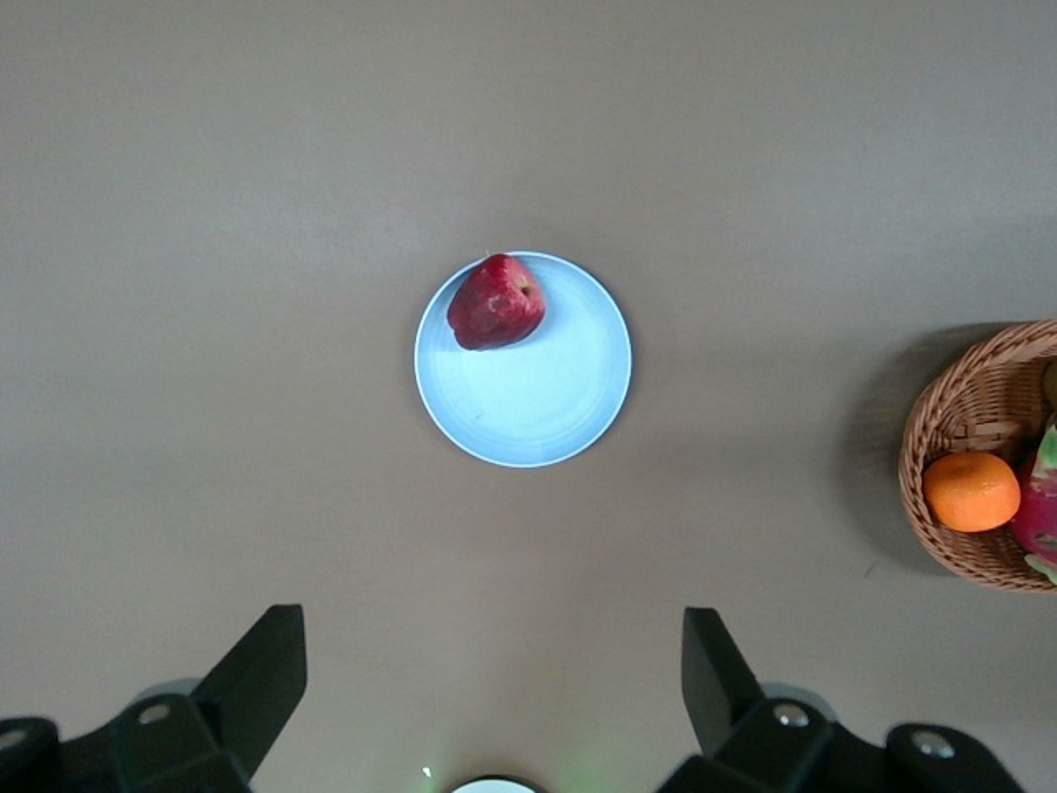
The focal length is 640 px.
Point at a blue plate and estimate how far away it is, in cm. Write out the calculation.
Position in the image: (537, 387)
Opposite edges: (415, 359), (630, 359)
Size in the image = 630 - 415 = 215 px
Real size: about 19.7 cm
Depth = focal length * real size / size in the image = 640 * 19.7 / 215 = 58.6 cm
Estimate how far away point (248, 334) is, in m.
0.613
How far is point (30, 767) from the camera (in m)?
0.095
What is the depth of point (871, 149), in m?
0.559
